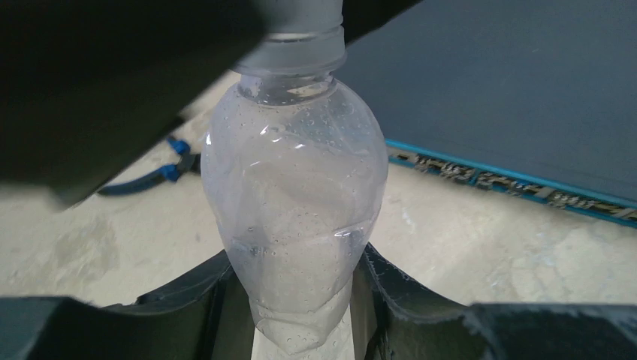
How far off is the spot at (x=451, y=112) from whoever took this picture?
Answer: About 351 millimeters.
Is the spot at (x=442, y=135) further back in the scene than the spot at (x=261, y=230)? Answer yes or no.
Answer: yes
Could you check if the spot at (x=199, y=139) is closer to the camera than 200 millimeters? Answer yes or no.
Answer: no
